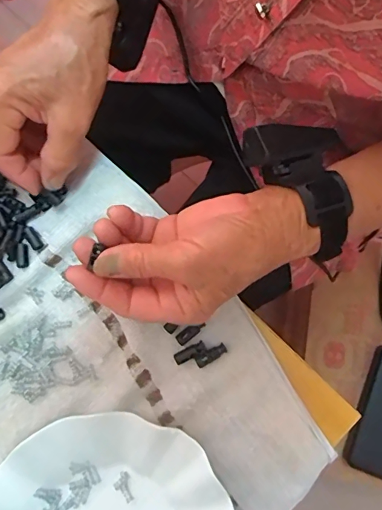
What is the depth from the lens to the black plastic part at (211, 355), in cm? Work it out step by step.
Opposite edges: (196, 363), (226, 346)
True size parallel to the image plane ≈ 2.6 cm
Size in pixels = √((226 − 196)² + (363 − 346)²) = 34 px
Focal length ≈ 450 px
Distance from the camera = focal length × true size ÷ size in pixels = 450 × 2.6 ÷ 34 = 34.4 cm
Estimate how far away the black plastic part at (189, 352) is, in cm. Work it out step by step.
Opposite edges: (174, 360), (204, 345)
True size parallel to the image plane ≈ 2.5 cm
Size in pixels = √((204 − 174)² + (360 − 345)²) = 34 px
Distance from the camera = focal length × true size ÷ size in pixels = 450 × 2.5 ÷ 34 = 33.1 cm
